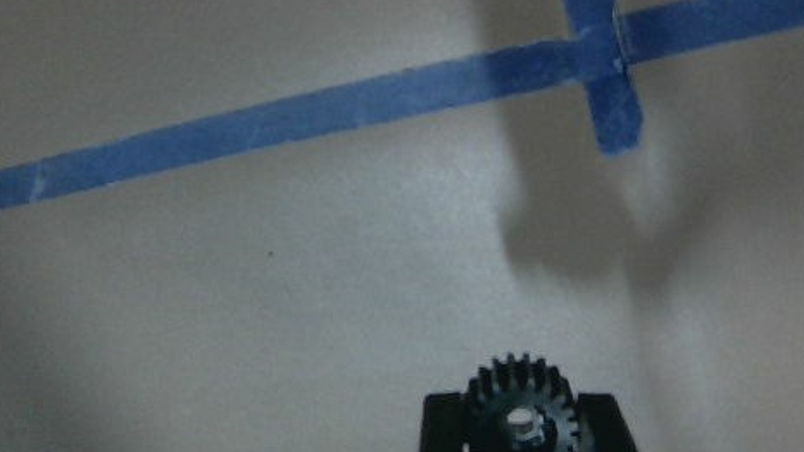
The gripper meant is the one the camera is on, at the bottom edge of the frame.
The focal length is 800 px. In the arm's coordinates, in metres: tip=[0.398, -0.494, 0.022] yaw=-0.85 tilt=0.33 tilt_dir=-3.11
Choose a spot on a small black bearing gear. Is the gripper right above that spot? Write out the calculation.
Small black bearing gear: pixel (520, 409)
Spot straight below the gripper: (519, 444)
Offset right in the picture: about 0.001 m
Offset up in the picture: about 0.012 m
Picture right, in the arm's axes = (cos(yaw), sin(yaw)) = (cos(-0.85), sin(-0.85)) = (0.660, -0.751)
Picture up, in the arm's axes = (-sin(yaw), cos(yaw)) = (0.751, 0.660)
Move = offset right * picture right + offset up * picture up = 0.001 * (0.660, -0.751) + 0.012 * (0.751, 0.660) = (0.010, 0.007) m
Goal = tip + move = (0.398, -0.494) + (0.010, 0.007) = (0.408, -0.487) m
Distance to move = sqrt(0.010^2 + 0.007^2) = 0.012 m
Lined up (within 0.02 m)? 0.012 < 0.02, so yes
